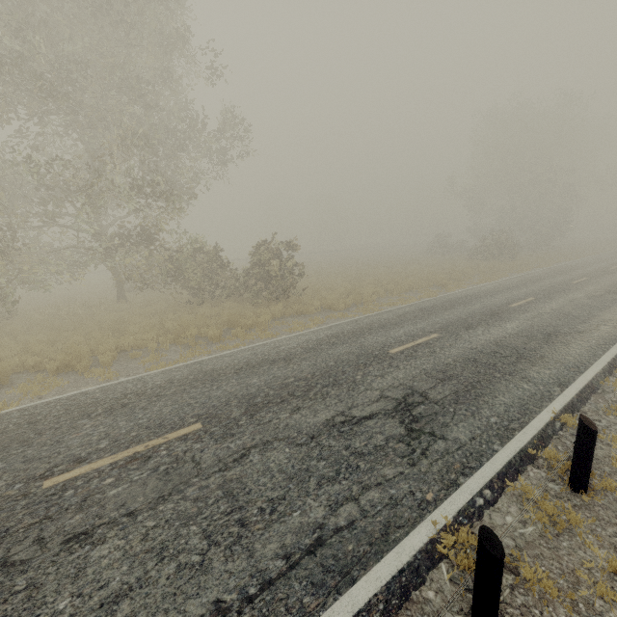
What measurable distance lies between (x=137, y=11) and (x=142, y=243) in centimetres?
873

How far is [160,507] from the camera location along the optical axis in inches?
154

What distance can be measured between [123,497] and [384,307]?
1267cm

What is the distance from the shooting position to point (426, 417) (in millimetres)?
5543

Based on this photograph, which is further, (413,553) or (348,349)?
(348,349)

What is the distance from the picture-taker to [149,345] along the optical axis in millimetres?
10242

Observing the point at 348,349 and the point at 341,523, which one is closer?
the point at 341,523

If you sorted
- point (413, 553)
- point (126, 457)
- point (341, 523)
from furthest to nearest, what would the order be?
1. point (126, 457)
2. point (341, 523)
3. point (413, 553)

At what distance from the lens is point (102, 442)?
5.25 metres

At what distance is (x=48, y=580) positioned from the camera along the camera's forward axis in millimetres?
3131

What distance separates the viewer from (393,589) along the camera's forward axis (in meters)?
3.02

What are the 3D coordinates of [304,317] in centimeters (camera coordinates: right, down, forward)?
(-19, 41, 1378)

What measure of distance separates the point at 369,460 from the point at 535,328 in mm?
8423

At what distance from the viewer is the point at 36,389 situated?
7.71 metres

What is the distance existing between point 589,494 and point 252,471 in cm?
449

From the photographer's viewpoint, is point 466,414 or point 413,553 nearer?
point 413,553

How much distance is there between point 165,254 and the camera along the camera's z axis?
15055 millimetres

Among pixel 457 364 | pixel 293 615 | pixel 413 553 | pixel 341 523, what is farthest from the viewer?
pixel 457 364

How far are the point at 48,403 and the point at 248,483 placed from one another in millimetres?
5708

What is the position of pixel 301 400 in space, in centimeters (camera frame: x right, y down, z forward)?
(-15, 187, 626)

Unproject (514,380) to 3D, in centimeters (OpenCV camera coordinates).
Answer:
(450, 157, 674)

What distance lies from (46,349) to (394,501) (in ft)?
38.7
